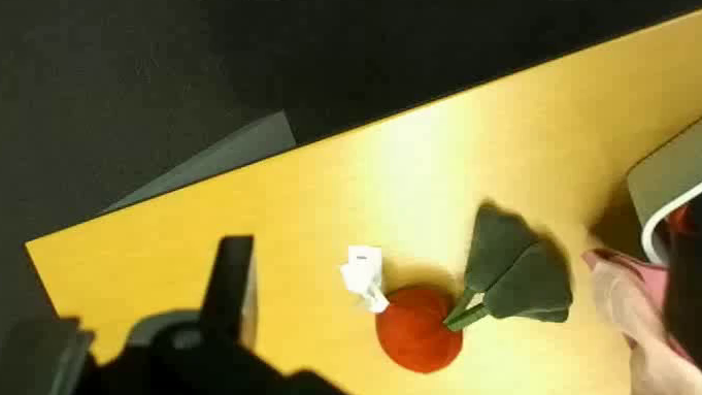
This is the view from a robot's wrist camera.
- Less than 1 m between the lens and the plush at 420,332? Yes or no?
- yes
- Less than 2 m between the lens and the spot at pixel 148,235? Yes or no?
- yes
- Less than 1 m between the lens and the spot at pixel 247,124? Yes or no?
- no
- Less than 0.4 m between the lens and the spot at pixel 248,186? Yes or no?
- no
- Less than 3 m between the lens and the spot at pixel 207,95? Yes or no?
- yes
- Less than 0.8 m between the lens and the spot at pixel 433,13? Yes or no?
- no
